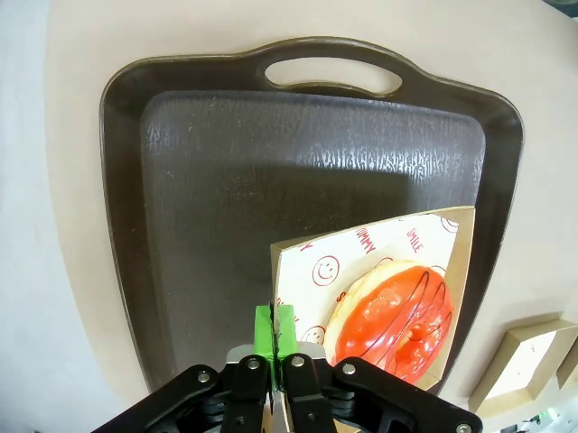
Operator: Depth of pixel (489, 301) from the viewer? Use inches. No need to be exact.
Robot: 11 inches
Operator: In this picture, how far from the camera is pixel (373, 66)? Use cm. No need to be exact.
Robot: 20 centimeters
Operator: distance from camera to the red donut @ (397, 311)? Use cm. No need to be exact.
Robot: 16 centimeters
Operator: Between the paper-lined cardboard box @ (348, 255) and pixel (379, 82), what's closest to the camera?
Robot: The paper-lined cardboard box @ (348, 255)
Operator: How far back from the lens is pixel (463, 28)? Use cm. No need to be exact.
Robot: 19 centimeters
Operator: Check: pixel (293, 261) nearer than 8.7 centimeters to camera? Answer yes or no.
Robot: No
